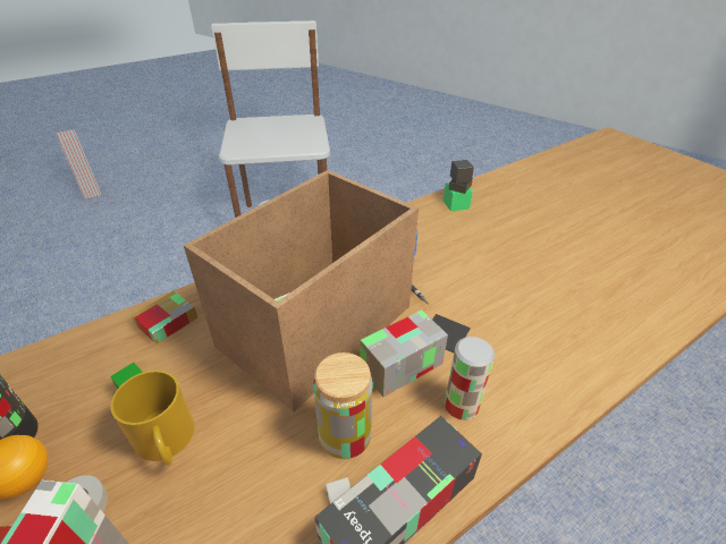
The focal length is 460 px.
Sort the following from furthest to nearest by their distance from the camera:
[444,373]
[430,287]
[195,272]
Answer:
1. [430,287]
2. [444,373]
3. [195,272]

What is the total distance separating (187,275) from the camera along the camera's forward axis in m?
1.957

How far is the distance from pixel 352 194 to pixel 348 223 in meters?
0.067

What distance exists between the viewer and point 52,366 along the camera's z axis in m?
0.764

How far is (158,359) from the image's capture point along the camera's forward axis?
776mm

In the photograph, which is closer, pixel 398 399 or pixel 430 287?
pixel 398 399

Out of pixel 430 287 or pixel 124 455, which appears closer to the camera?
pixel 124 455

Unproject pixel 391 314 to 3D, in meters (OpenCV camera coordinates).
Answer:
(0.052, 0.077, 0.828)

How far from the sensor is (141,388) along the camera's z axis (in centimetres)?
65.3

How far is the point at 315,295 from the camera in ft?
2.006

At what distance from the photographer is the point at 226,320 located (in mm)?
694

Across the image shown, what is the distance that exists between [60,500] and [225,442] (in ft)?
0.836

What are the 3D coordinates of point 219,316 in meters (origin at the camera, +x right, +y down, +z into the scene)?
(-0.221, 0.069, 0.706)

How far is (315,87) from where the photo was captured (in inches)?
80.24

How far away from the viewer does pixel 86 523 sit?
44.9 cm

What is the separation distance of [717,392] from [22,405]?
187.2 centimetres

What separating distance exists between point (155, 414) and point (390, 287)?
0.414 meters
